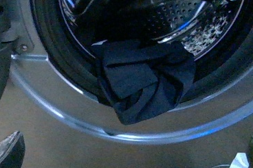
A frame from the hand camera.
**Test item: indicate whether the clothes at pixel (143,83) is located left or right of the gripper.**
It's right for the clothes at pixel (143,83).

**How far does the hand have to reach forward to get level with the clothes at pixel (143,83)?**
Approx. 0.338 m.

